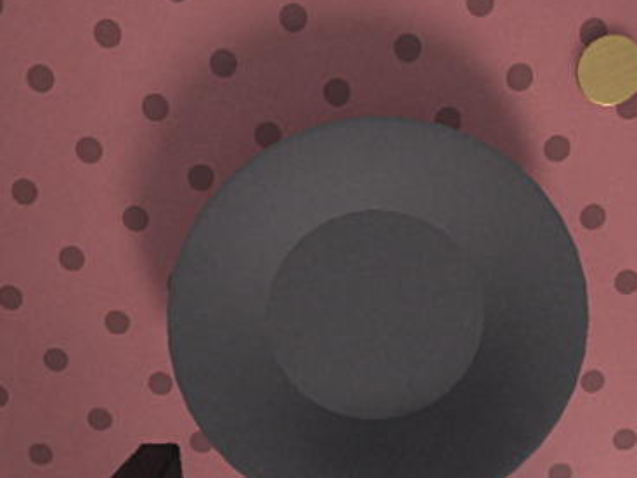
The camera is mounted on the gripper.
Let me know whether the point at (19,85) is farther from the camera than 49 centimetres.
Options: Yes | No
No
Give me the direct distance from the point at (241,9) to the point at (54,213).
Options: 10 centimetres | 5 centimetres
10 centimetres
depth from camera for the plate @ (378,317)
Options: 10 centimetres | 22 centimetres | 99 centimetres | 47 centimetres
22 centimetres
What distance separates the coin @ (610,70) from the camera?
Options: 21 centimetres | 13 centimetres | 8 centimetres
21 centimetres
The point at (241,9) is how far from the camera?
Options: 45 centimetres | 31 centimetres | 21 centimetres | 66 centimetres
21 centimetres
